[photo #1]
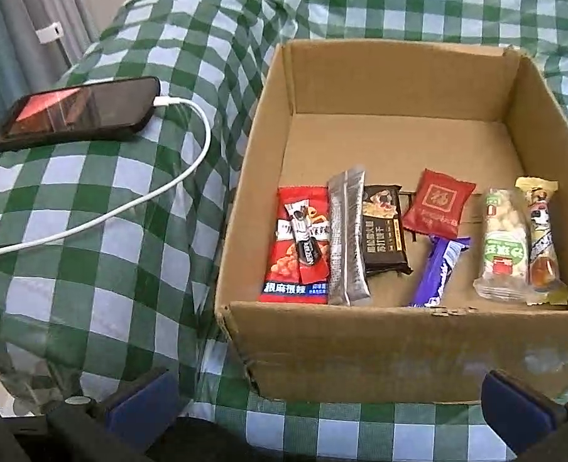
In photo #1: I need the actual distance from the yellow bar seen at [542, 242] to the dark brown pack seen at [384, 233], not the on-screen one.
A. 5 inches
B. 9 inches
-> A.
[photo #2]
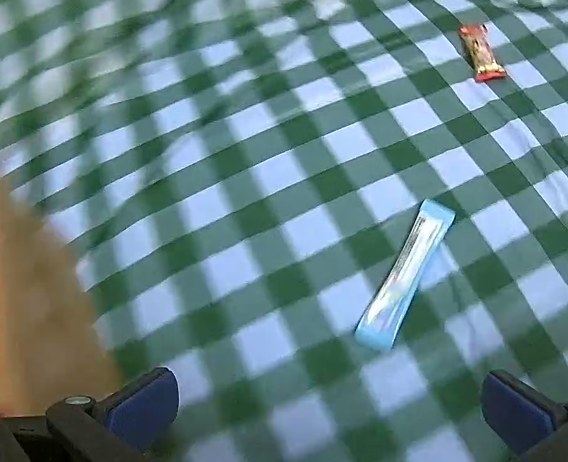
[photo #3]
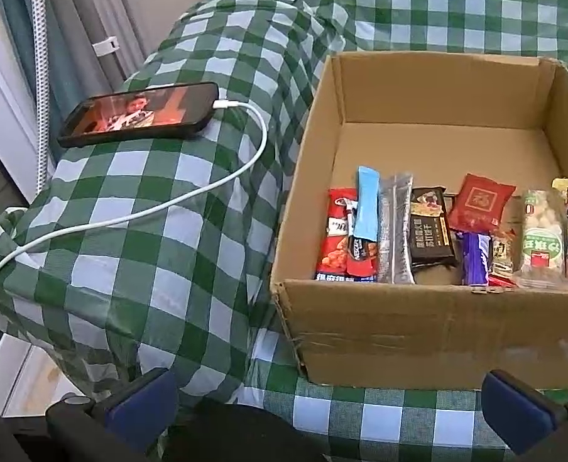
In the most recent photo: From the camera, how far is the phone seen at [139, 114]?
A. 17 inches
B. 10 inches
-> A.
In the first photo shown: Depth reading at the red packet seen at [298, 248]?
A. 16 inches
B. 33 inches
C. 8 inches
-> A.
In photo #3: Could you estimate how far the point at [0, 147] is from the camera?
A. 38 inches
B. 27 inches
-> A.
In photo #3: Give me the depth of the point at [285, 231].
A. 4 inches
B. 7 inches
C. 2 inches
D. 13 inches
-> D.
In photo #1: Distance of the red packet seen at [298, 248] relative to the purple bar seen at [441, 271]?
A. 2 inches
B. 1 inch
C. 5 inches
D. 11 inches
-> C.
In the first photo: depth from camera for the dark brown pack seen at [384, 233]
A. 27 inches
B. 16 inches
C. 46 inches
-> B.
